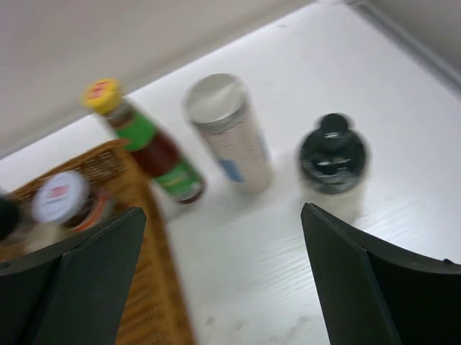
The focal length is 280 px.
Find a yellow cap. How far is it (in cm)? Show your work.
Pixel: (101, 96)
Edges: (85, 105), (120, 88)
Size in pixels = √((120 − 85)² + (105 − 88)²) = 39 px
Physical size ≈ 3.3 cm
Depth = focal length × physical size ÷ size in pixels = 280 × 3.3 ÷ 39 = 23.7 cm
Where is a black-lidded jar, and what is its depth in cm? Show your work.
Pixel: (333, 156)
Edges: (298, 161), (366, 171)
Size in pixels = √((366 − 298)² + (171 − 161)²) = 69 px
Physical size ≈ 5.4 cm
Depth = focal length × physical size ÷ size in pixels = 280 × 5.4 ÷ 69 = 21.9 cm
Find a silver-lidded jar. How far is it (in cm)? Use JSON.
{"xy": [217, 103], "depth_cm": 24.6}
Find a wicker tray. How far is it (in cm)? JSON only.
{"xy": [109, 168], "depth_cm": 41.8}
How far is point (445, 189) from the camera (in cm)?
29.7
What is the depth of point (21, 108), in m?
0.53
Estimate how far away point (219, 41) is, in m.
0.54
